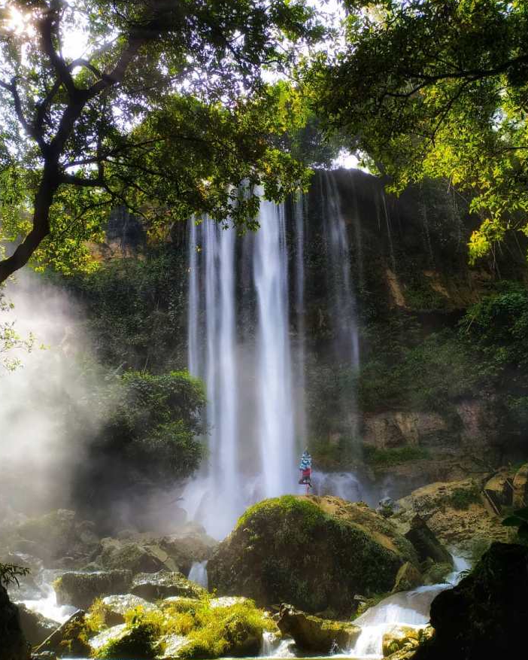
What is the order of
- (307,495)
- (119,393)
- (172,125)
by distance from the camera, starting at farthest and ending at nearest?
(119,393), (307,495), (172,125)

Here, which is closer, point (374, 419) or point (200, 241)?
point (374, 419)

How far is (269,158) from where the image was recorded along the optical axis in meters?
7.31

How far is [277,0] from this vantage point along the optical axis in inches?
250

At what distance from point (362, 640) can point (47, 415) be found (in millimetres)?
13181

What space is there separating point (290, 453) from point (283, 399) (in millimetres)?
3055

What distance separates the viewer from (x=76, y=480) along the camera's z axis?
52.6ft

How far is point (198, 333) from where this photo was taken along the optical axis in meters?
26.3

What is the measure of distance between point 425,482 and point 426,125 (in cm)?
1343

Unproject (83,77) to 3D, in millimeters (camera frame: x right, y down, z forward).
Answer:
(-3262, -4556, 7821)

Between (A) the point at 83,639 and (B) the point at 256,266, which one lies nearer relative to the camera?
(A) the point at 83,639

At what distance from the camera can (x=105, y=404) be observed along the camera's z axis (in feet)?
51.1

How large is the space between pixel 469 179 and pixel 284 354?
55.0 ft

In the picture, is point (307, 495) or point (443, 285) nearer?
point (307, 495)

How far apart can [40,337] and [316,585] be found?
20.0 m

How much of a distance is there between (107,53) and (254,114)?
2.88m

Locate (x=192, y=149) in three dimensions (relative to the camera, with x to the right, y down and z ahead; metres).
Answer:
(-1.20, -3.03, 7.28)

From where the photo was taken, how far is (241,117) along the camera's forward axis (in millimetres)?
7443

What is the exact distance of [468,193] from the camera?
25234 mm

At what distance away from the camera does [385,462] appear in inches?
756

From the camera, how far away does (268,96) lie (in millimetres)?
7113

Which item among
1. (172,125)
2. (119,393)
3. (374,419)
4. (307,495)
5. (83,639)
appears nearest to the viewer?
(83,639)

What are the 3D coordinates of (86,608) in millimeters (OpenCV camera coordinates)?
(-3619, 5687, 8590)
